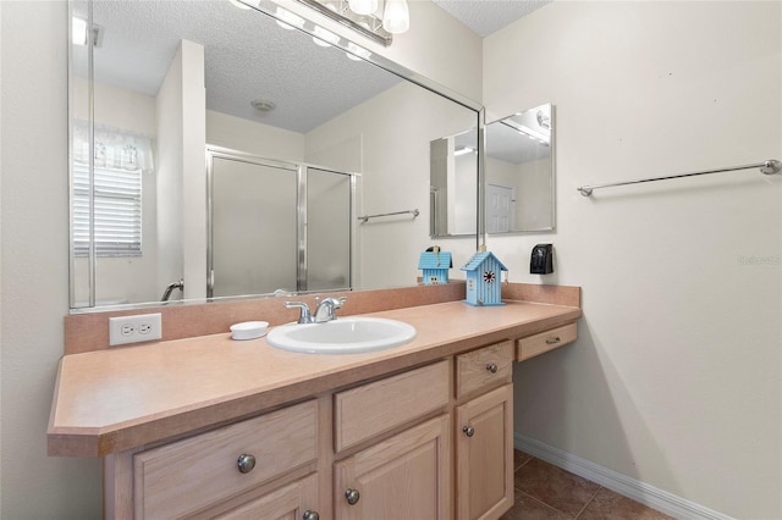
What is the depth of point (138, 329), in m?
1.02
